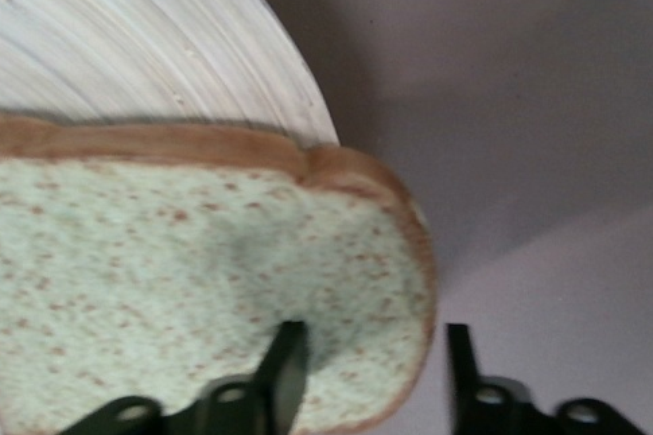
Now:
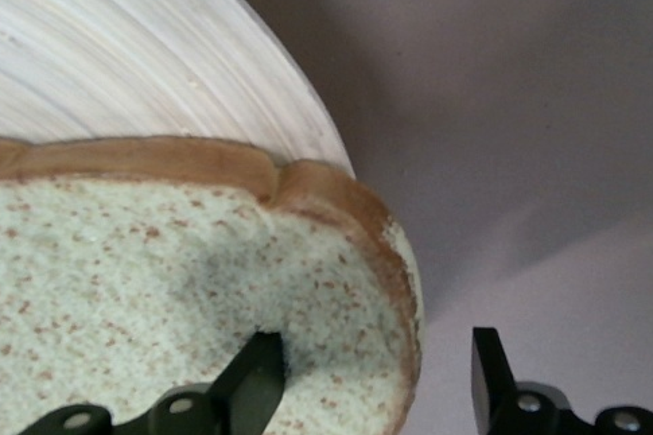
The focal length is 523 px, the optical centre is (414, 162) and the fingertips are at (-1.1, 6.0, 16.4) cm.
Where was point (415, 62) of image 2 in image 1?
[407, 49]
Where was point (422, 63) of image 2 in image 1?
[411, 47]
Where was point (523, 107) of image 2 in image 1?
[510, 91]
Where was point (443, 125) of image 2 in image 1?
[431, 108]
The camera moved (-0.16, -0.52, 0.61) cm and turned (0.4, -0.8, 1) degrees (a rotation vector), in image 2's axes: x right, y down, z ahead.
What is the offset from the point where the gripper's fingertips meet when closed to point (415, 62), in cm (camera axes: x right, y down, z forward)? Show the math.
Same point in image 1: (407, 49)
Lens distortion: small
Corrected for the turn = (407, 49) rotated by (-0.4, 0.8, -1) degrees = (412, 53)
Shift in y = 53 - 62 = -9 px, too small to triangulate
Depth by eye: about 15.3 cm
Right of the camera = (x - centre x) * depth / focal length = (415 - 414) * 15.3 / 523 = 0.0 cm
Down from the camera = (y - centre y) * depth / focal length = (62 - 162) * 15.3 / 523 = -2.9 cm
From the fingertips = (right, down, depth) - fingertips = (0.0, -2.9, 15.3) - (-1.1, 6.0, 16.4) = (1.1, -8.9, -1.1) cm
Between the fingers? no
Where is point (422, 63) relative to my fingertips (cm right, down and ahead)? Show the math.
Same point in image 1: (411, 47)
Lens distortion: small, but there's too little parallax to triangulate reliably
Depth by eye: about 15.3 cm
Right of the camera = (x - centre x) * depth / focal length = (422 - 414) * 15.3 / 523 = 0.2 cm
Down from the camera = (y - centre y) * depth / focal length = (63 - 162) * 15.3 / 523 = -2.9 cm
From the fingertips = (right, down, depth) - fingertips = (0.2, -2.9, 15.3) - (-1.1, 6.0, 16.4) = (1.3, -8.9, -1.1) cm
Between the fingers? no
